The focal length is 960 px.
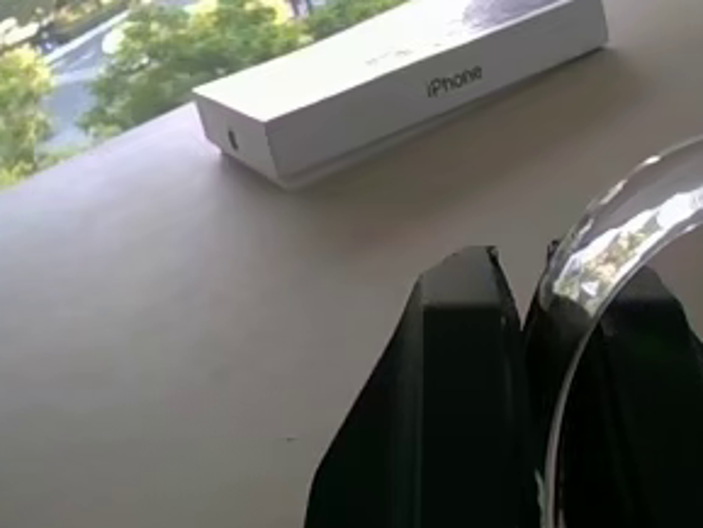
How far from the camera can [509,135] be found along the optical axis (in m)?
0.371

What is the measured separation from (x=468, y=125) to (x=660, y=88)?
0.078 meters

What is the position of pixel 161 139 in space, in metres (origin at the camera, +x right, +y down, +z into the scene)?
(-0.095, -0.064, 0.496)

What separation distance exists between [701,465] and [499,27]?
0.370 m

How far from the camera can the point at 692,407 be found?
69 mm

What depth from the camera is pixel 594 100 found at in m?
0.377

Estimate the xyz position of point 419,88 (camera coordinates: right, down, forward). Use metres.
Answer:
(0.030, -0.075, 0.405)

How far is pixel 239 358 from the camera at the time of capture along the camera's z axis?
281 mm

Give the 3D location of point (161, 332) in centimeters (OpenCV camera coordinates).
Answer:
(-5.9, 2.1, 31.3)

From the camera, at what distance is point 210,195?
0.405m

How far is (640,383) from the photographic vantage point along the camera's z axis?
0.234 ft

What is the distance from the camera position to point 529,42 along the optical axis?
42.0 cm

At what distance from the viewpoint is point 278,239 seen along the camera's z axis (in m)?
0.350

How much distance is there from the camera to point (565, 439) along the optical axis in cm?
7.8
